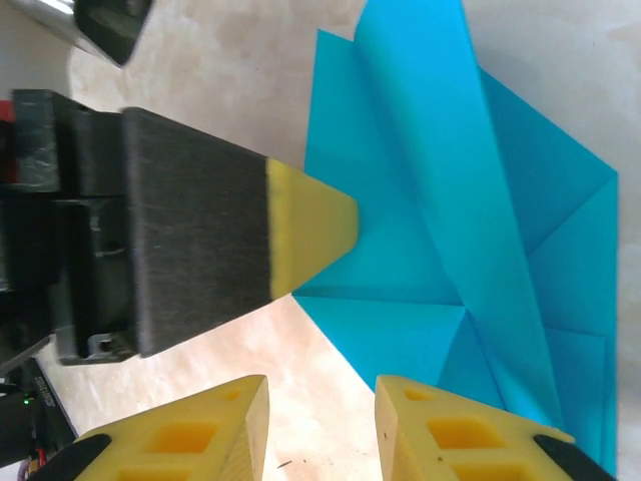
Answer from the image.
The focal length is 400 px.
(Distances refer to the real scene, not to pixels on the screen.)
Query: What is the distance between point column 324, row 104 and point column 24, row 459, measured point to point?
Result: around 16.9 inches
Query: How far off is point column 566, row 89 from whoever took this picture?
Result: around 4.2 inches
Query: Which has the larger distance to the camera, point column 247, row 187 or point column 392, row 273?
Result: point column 392, row 273
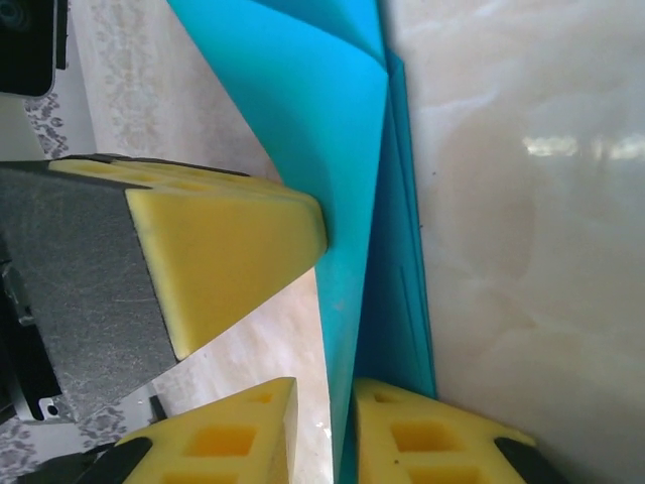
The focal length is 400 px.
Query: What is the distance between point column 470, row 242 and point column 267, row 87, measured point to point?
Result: around 2.6 inches
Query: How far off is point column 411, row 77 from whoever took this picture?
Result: around 2.8 inches
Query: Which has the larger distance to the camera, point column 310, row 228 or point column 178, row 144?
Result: point column 178, row 144
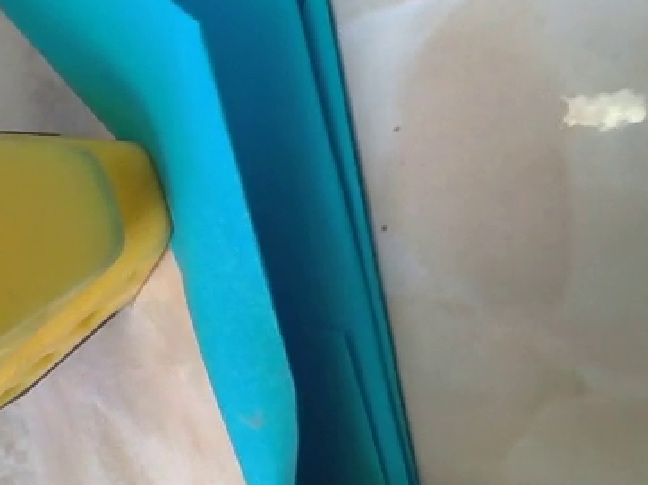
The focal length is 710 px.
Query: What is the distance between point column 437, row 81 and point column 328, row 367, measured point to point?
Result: around 1.4 inches
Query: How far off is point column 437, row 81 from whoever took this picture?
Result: around 2.6 inches
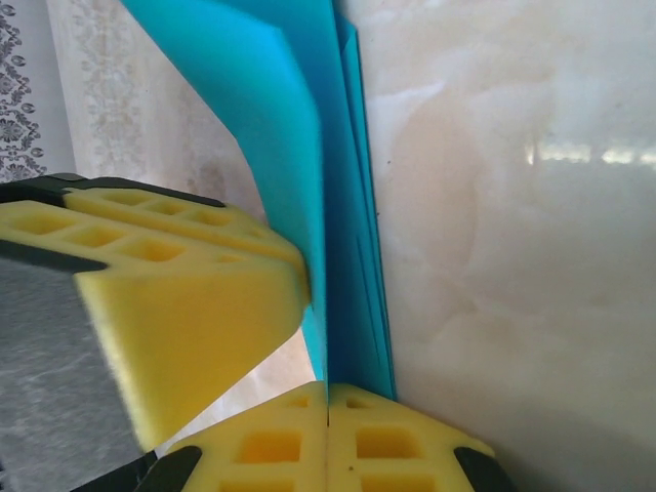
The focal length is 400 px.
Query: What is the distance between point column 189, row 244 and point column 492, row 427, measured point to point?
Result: around 2.5 inches
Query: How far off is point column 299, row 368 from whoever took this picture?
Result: around 4.5 inches
